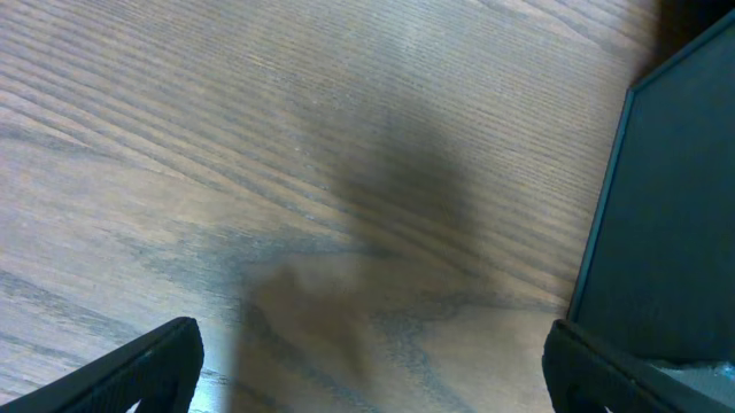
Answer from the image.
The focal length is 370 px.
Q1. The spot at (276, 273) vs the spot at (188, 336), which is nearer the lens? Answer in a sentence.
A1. Of the spot at (276, 273) and the spot at (188, 336), the lower depth value goes to the spot at (188, 336).

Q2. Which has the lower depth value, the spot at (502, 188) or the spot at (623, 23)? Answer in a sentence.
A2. Between the spot at (502, 188) and the spot at (623, 23), the one more in the foreground is the spot at (502, 188).

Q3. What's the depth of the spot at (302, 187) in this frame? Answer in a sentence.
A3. The range from the camera to the spot at (302, 187) is 7.5 inches.

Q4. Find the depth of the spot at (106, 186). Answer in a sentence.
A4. The spot at (106, 186) sits 7.0 inches from the camera.

